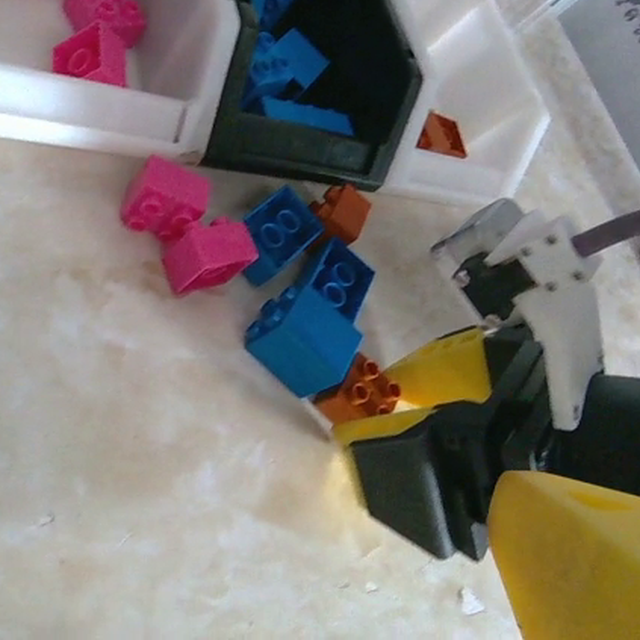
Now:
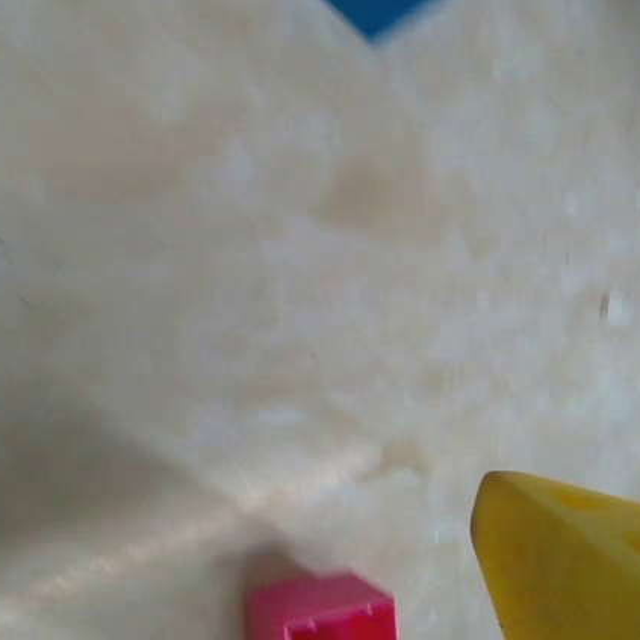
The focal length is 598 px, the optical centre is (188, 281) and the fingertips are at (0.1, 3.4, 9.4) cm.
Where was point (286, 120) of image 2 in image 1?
[239, 446]
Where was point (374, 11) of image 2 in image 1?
[299, 383]
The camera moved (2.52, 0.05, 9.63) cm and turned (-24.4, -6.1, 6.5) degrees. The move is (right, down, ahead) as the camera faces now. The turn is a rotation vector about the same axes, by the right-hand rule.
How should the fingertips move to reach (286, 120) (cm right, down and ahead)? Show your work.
Same point in image 1: (239, 446)
Lens distortion: small
Without the rotation = (239, 446) rotated by (24.4, 6.1, -6.5) degrees = (307, 177)
Disparity in y = 177 - 120 = 57 px
Pixels from centre = 177 - 281 = -104 px
Depth = (focal length * move down - pixels from centre * move ahead) / disparity = (598 * 0.05 - (-104) * 9.63) / 57 = (29.9 - (-1001.52)) / 57 = 1031.42 / 57 = 18.1 cm
Right of the camera = (x - centre x) * depth / focal length = (286 - 188) * 18.1 / 598 = 3.0 cm
Down from the camera = (y - centre y) * depth / focal length = (120 - 281) * 18.1 / 598 = -4.9 cm
From the fingertips = (right, down, depth) - fingertips = (3.0, -4.9, 18.1) - (0.1, 3.4, 9.4) = (2.9, -8.3, 8.7) cm
If I closed now, would that point be between the fingertips? no
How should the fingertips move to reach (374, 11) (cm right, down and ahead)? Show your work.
Same point in image 1: (299, 383)
Lens distortion: small
Without the rotation = (299, 383) rotated by (24.4, 6.1, -6.5) degrees = (367, 105)
Disparity in y = 105 - 11 = 94 px
Pixels from centre = 105 - 281 = -176 px
Depth = (focal length * move down - pixels from centre * move ahead) / disparity = (598 * 0.05 - (-176) * 9.63) / 94 = (29.9 - (-1694.88)) / 94 = 1724.78 / 94 = 18.3 cm
Right of the camera: about 5.8 cm
Down from the camera: about -8.4 cm
From the fingertips = (right, down, depth) - fingertips = (5.8, -8.4, 18.3) - (0.1, 3.4, 9.4) = (5.7, -11.8, 8.9) cm
If I closed now, would that point be between the fingertips? no
